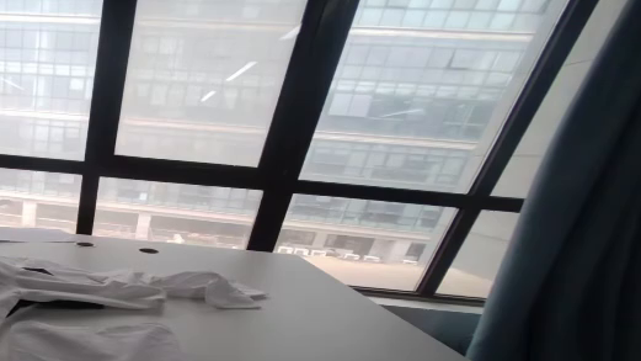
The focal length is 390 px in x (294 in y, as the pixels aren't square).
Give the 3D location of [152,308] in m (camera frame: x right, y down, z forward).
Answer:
(-0.264, 0.303, 0.665)

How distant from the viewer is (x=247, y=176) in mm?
1925

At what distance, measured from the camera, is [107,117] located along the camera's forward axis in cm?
155.8

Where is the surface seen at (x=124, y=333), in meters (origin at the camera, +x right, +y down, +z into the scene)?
(-0.234, 0.274, 0.477)

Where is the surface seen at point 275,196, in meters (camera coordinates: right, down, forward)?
(-0.166, 0.077, 1.941)

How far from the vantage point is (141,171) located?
1686 mm

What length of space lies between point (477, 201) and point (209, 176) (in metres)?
1.257

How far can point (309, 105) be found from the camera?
1969 millimetres

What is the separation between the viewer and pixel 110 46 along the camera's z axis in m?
1.504

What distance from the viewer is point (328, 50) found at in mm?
1963

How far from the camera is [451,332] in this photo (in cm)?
219.7

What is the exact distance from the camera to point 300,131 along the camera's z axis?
1966mm

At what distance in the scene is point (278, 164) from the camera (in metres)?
1.932
